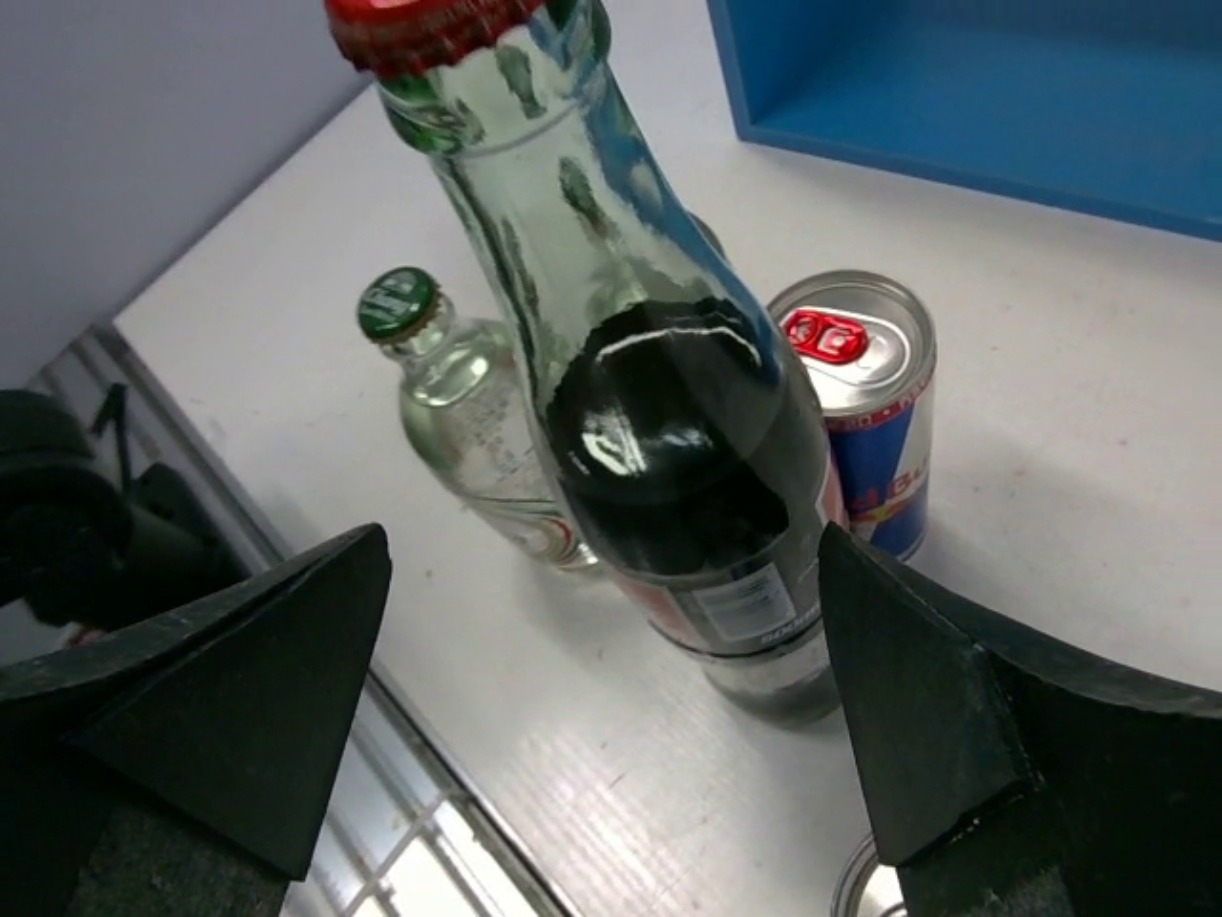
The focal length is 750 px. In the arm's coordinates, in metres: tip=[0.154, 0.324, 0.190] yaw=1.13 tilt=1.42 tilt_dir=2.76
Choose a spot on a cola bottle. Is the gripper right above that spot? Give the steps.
Cola bottle: pixel (688, 497)
Where the gripper would land: (609, 557)
Error right in the picture ≈ 0.021 m
Error up in the picture ≈ 0.002 m
Picture right, in the arm's axes = (cos(yaw), sin(yaw)) = (cos(1.13), sin(1.13)) = (0.427, 0.904)
Picture up, in the arm's axes = (-sin(yaw), cos(yaw)) = (-0.904, 0.427)
Move = error right × picture right + error up × picture up = 0.021 × (0.427, 0.904) + 0.002 × (-0.904, 0.427) = (0.007, 0.020) m
Target = tip + move = (0.154, 0.324) + (0.007, 0.020) = (0.161, 0.344) m
Length of the move = √(0.007² + 0.020²) = 0.021 m
Lined up (within 0.02 m)? 0.021 ≥ 0.02, so no
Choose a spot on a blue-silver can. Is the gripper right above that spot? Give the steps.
Blue-silver can: pixel (869, 411)
Where the gripper would land: (609, 557)
Error right in the picture ≈ 0.056 m
Error up in the picture ≈ 0.052 m
Picture right, in the arm's axes = (cos(yaw), sin(yaw)) = (cos(1.13), sin(1.13)) = (0.427, 0.904)
Picture up, in the arm's axes = (-sin(yaw), cos(yaw)) = (-0.904, 0.427)
Move = error right × picture right + error up × picture up = 0.056 × (0.427, 0.904) + 0.052 × (-0.904, 0.427) = (-0.023, 0.073) m
Target = tip + move = (0.154, 0.324) + (-0.023, 0.073) = (0.131, 0.397) m
Length of the move = √((-0.023)² + 0.073²) = 0.077 m
Lined up (within 0.02 m)? 0.077 ≥ 0.02, so no
